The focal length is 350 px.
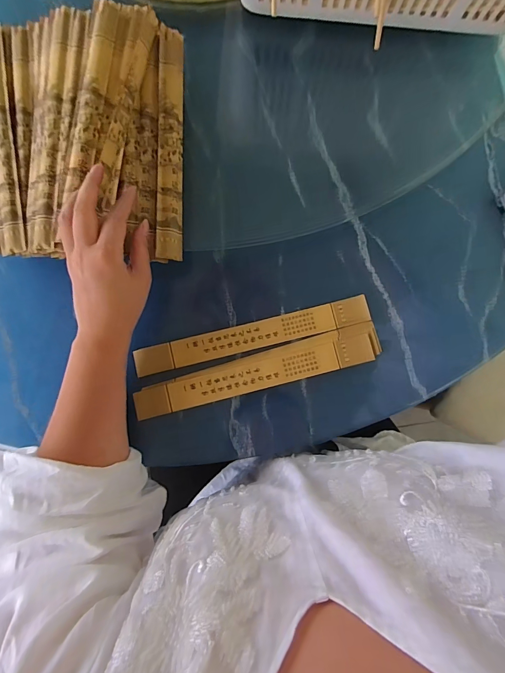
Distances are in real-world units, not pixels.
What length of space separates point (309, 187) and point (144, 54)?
8.77 inches

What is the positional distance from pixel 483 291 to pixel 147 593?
45.3 cm

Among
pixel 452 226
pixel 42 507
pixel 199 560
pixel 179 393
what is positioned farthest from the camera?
pixel 452 226

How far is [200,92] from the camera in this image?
0.44m

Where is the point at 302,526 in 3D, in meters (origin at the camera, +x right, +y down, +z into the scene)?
(0.039, 0.148, 0.275)

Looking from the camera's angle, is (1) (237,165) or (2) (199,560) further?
(1) (237,165)

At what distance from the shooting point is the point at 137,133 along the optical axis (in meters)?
0.38

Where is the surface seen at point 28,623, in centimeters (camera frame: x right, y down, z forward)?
(-16.4, 21.0, 26.0)

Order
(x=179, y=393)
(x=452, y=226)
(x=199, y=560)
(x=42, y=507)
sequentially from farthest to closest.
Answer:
(x=452, y=226)
(x=179, y=393)
(x=42, y=507)
(x=199, y=560)

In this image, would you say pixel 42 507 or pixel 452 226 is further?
pixel 452 226

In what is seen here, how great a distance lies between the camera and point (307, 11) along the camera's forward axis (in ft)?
1.30

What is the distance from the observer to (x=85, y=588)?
0.26 meters

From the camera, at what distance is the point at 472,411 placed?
692 millimetres

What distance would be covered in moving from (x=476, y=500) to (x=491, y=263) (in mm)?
301

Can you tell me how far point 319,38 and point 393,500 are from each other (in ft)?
1.73

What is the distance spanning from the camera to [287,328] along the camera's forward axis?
1.330 feet

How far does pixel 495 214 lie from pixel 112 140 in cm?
44.2

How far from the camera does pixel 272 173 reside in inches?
16.98

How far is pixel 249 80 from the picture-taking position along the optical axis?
0.44 meters

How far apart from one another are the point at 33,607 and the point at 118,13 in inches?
21.97

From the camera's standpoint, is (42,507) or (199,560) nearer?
(199,560)

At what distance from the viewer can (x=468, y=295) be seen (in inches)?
16.47

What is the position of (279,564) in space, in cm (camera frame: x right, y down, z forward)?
(1.9, 16.5, 25.7)
